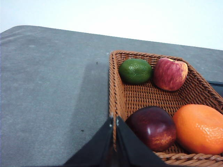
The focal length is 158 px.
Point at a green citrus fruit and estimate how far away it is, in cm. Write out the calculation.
Position in the image: (135, 71)
Opposite edges: (135, 58), (135, 84)
Size in the image = 84 - 58 = 26 px
Real size ~ 5.9 cm
Distance = focal length * real size / size in the image = 158 * 5.9 / 26 = 35.9 cm
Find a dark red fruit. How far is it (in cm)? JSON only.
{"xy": [153, 127], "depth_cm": 19.4}
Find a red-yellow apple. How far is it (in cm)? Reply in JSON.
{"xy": [170, 73], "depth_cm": 33.1}
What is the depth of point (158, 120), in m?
0.201
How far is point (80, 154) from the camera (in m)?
0.076
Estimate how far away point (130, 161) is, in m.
0.070
